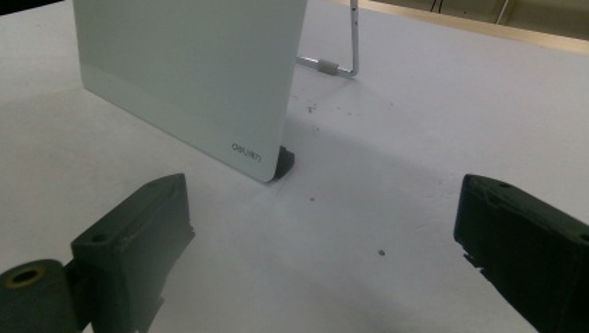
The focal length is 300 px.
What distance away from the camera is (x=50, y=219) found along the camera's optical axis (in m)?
0.162

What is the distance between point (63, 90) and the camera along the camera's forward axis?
0.860 feet

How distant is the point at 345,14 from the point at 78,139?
0.325 m

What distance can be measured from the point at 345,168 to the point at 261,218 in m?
0.061

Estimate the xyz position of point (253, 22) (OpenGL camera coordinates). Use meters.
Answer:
(-0.020, 0.071, -0.150)

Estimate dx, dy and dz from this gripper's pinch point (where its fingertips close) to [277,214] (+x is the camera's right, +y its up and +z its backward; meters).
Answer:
(-0.018, -0.019, -0.050)

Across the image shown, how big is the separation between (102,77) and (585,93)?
39.1 centimetres

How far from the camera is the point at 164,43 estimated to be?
18.9 cm

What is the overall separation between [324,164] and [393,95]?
10.2 centimetres

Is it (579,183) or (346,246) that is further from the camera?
(579,183)

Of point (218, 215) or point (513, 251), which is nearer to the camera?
point (513, 251)

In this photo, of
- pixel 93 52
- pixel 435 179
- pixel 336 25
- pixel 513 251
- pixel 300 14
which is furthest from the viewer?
pixel 336 25

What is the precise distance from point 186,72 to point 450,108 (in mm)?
192

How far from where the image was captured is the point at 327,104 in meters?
0.239

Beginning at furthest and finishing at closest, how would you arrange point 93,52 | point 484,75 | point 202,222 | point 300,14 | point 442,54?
point 442,54 > point 484,75 > point 93,52 > point 202,222 > point 300,14

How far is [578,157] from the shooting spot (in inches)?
7.53

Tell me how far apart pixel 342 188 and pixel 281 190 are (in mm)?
35

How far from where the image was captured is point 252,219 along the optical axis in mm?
160

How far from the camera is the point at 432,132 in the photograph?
211 millimetres

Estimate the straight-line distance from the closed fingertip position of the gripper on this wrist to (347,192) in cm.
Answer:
6.5

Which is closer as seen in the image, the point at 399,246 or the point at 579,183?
the point at 399,246

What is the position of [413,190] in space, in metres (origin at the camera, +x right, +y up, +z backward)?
(0.068, -0.014, -0.173)

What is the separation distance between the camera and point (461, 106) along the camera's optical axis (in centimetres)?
23.4

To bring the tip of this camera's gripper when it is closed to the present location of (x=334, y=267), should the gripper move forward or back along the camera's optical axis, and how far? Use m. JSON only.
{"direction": "forward", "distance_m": 0.028}

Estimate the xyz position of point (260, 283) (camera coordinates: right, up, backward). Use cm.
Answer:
(-1.5, -5.3, -13.5)

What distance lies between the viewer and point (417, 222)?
0.157m

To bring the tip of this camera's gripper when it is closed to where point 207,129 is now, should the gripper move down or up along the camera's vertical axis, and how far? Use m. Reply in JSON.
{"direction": "up", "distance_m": 0.030}
